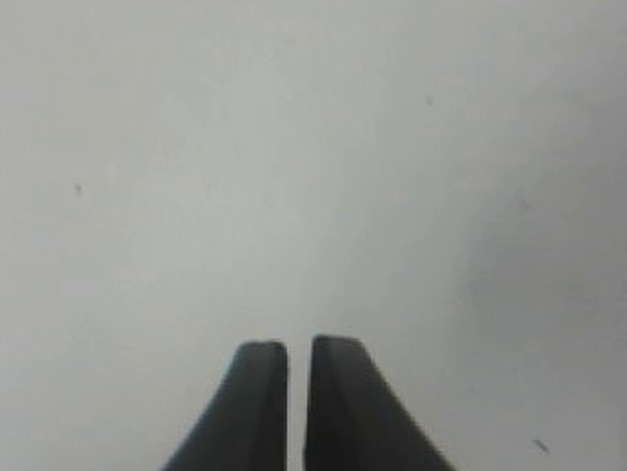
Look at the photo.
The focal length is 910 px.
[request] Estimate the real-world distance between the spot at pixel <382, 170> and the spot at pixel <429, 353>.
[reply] 4.8 centimeters
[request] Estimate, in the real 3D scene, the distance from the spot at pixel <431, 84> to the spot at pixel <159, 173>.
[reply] 7.4 centimeters
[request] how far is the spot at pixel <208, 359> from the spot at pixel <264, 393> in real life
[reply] 14.2 centimeters
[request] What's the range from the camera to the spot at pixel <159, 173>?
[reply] 23.7 centimeters
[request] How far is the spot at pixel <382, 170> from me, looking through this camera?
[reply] 22.8 centimeters
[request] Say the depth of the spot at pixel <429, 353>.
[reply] 23.2 centimeters
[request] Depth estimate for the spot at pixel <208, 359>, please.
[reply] 24.1 centimeters
